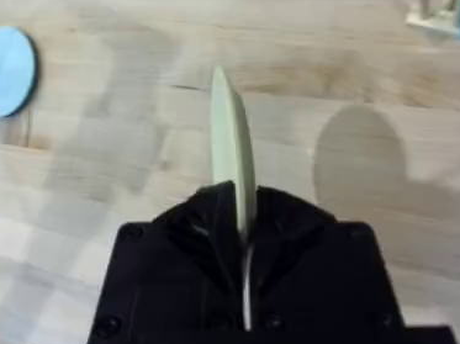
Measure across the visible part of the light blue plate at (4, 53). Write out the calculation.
Real span ≈ 11.4 cm
Edges: (2, 27), (2, 116)
Span in pixels = 116 − 27 = 89 px
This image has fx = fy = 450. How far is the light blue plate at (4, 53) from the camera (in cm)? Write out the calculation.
Distance = focal length × real span / span in pixels = 450 × 11.4 / 89 = 57.6 cm
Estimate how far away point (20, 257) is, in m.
0.546
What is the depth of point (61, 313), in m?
0.517
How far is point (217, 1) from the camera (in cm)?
45.9
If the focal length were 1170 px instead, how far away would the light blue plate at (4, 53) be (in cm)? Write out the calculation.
Distance = focal length × real span / span in pixels = 1170 × 11.4 / 89 = 149.9 cm
